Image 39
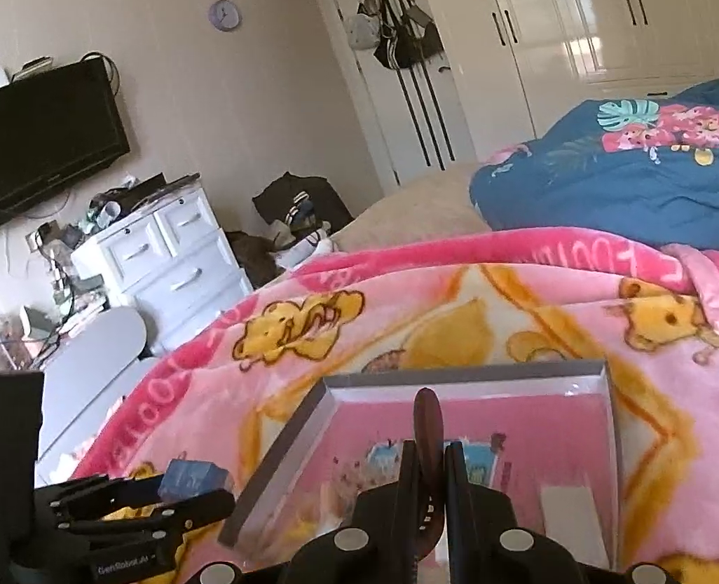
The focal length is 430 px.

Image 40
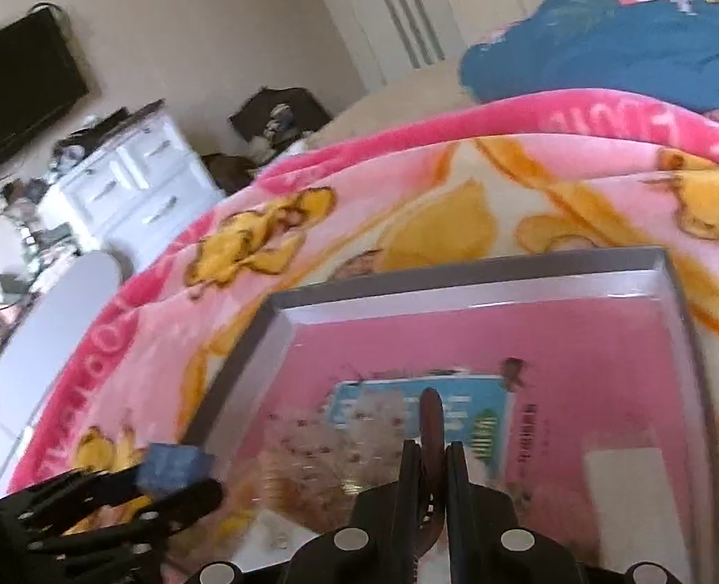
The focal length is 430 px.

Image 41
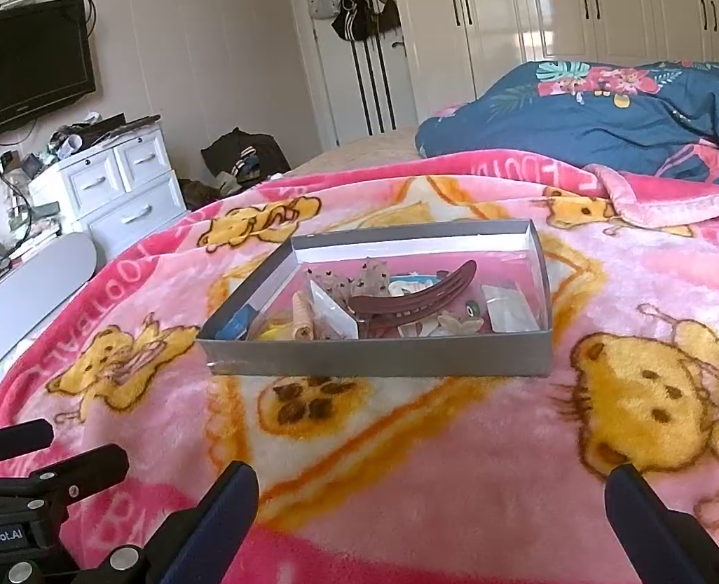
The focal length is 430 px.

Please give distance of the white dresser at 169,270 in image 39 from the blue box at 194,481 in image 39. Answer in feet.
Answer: 4.6 feet
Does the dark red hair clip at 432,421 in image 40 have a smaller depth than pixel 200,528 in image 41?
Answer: no
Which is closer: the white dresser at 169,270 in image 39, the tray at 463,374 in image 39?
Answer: the tray
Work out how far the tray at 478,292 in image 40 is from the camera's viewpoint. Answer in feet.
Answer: 0.9 feet
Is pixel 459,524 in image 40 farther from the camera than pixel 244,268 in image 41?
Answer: no
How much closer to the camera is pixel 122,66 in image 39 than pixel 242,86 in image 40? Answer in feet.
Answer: 1.9 feet
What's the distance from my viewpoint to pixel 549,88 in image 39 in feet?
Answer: 7.1 feet
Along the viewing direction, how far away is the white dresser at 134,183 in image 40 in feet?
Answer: 4.3 feet
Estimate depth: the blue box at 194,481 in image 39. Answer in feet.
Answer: 0.8 feet
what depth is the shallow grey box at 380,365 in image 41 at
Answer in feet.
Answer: 1.0 feet
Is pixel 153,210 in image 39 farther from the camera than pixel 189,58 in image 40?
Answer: no
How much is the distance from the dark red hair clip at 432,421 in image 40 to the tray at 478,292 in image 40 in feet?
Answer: 0.6 feet
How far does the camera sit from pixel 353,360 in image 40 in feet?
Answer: 1.0 feet
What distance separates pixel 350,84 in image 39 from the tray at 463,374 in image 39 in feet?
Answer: 11.2 feet
